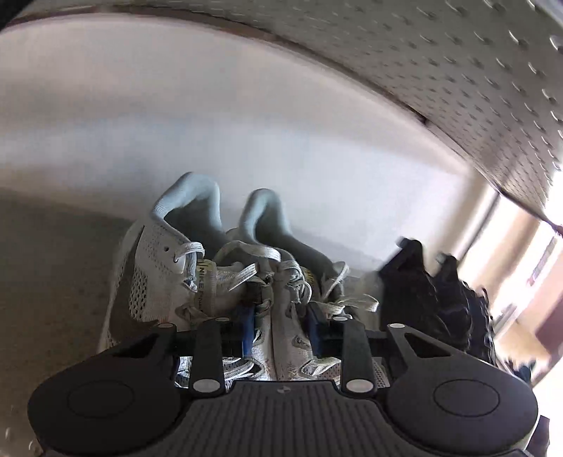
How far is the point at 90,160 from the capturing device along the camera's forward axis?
0.676ft

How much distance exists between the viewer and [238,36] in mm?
193

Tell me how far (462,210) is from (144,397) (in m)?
0.48

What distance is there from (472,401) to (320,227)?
0.28 metres

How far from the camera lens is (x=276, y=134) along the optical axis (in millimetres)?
250

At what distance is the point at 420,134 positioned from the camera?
291mm

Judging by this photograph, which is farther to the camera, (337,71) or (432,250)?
(432,250)

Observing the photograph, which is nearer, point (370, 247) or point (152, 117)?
point (152, 117)

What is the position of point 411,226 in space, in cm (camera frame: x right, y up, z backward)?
(18.8, 2.5, -36.1)

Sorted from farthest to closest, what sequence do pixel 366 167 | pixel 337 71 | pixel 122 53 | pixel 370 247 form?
pixel 370 247
pixel 366 167
pixel 337 71
pixel 122 53

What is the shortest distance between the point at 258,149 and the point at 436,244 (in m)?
0.34

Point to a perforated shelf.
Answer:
(457, 70)

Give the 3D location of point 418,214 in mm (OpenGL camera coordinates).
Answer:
(195, 43, -351)

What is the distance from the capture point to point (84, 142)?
7.67 inches

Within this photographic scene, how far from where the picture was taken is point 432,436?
3.5 cm

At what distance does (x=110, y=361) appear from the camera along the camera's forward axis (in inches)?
2.18

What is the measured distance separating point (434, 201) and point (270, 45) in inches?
12.20

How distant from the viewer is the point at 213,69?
20.3 cm
